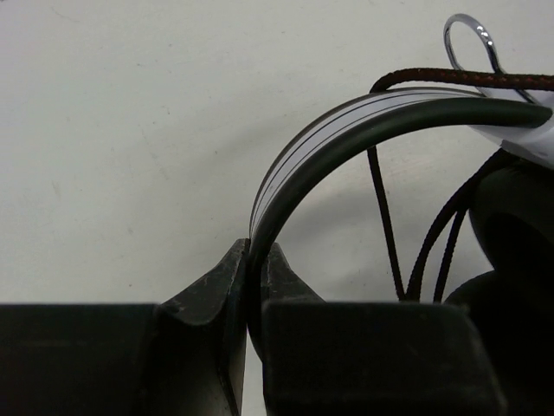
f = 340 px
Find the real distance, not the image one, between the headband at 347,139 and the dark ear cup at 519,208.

~80 mm

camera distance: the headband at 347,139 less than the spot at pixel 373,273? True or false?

True

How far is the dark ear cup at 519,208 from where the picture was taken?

~130 mm

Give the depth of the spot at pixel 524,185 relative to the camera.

~128 mm

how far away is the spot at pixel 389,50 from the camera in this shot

~292 mm

